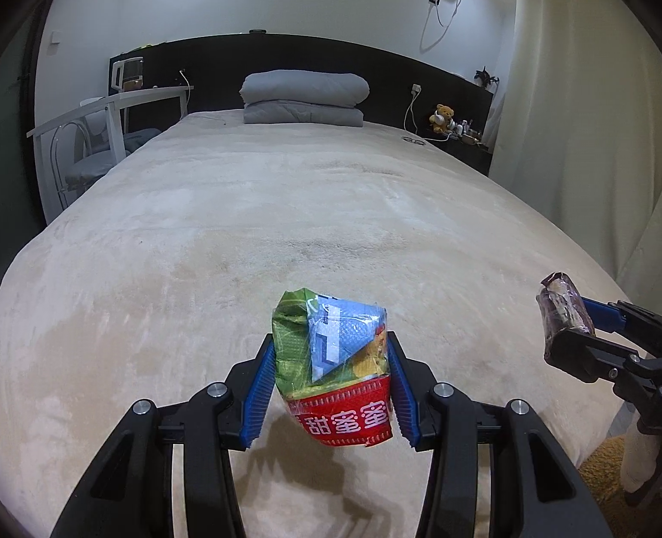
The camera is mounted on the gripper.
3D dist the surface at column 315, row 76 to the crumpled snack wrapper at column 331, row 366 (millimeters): 1498
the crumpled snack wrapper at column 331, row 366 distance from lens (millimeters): 95
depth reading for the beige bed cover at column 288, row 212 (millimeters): 376
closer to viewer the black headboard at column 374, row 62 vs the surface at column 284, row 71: surface at column 284, row 71
